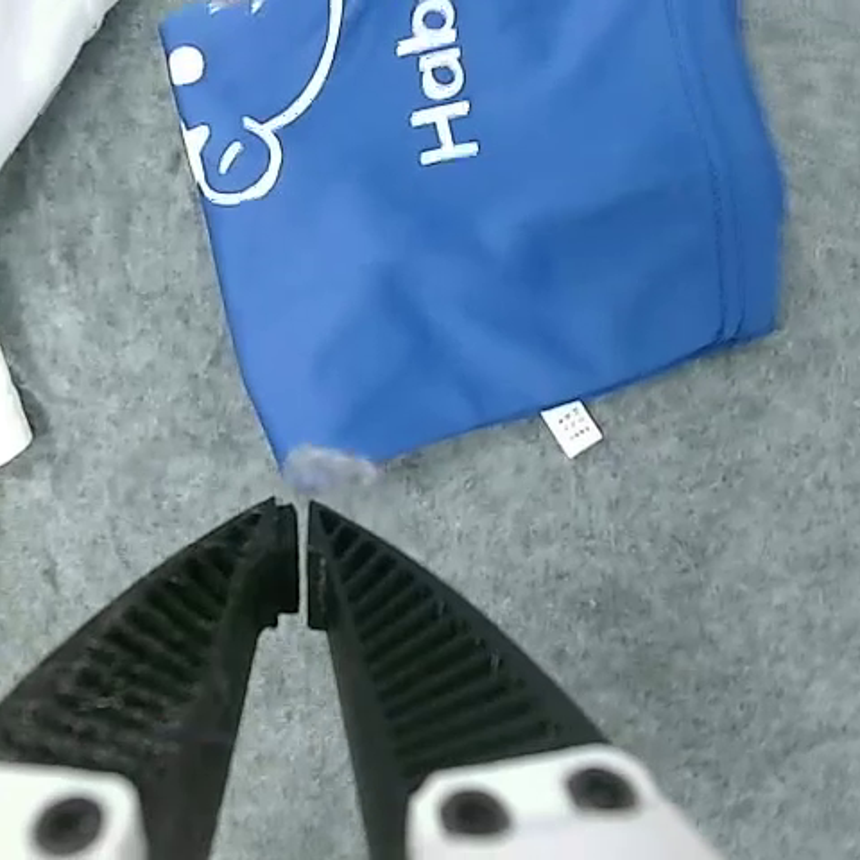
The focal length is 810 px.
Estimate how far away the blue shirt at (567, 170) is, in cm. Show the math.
Real span ~ 17.7 cm
Edges: (214, 257), (766, 122)
Span in pixels = sqrt((766 - 214)**2 + (257 - 122)**2) = 568 px
Depth = focal length * real span / span in pixels = 810 * 17.7 / 568 = 25.2 cm
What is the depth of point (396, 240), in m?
0.26
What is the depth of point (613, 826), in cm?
7.2
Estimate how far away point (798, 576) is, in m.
0.28
